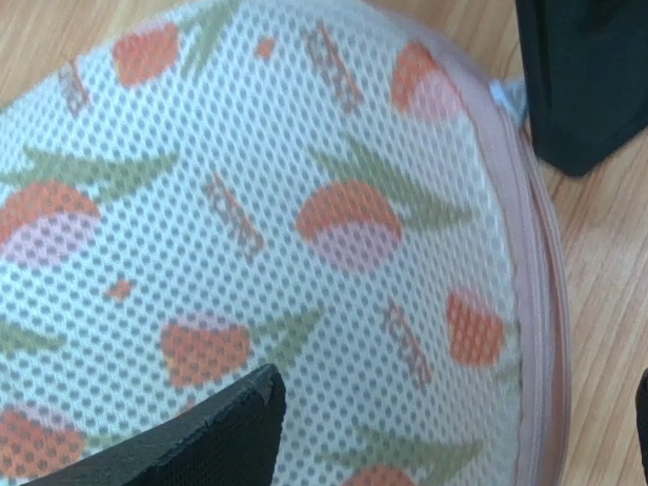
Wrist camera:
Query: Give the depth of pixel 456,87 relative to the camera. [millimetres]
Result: approx. 152 millimetres
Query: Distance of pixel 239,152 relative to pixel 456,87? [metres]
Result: approx. 0.053 metres
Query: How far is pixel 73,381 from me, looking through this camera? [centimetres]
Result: approx. 16.9 centimetres
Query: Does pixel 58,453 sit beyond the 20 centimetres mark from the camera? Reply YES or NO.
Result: NO
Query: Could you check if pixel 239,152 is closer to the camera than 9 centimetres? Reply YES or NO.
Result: NO
